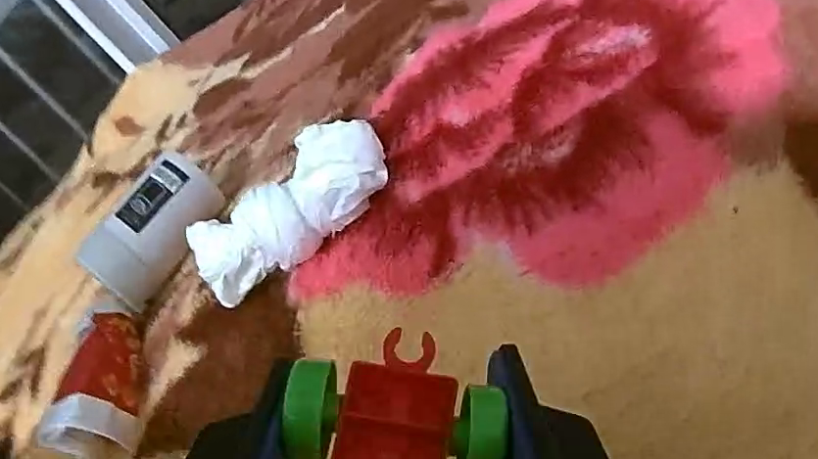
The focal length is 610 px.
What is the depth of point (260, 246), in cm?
22.8
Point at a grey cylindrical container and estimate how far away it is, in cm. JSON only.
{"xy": [148, 226], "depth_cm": 28.3}
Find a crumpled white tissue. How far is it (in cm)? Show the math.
Location: (295, 216)
Edge pixels: (201, 280), (376, 135)
Span in the image = sqrt((376 - 201)^2 + (280 - 135)^2) = 227 px
True span ≈ 9.0 cm
Distance from the camera = focal length * true span / span in the image = 610 * 9.0 / 227 = 24.2 cm
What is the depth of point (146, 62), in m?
0.544
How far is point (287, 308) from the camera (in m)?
0.232
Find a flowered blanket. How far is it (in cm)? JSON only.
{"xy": [736, 378], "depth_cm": 11.6}
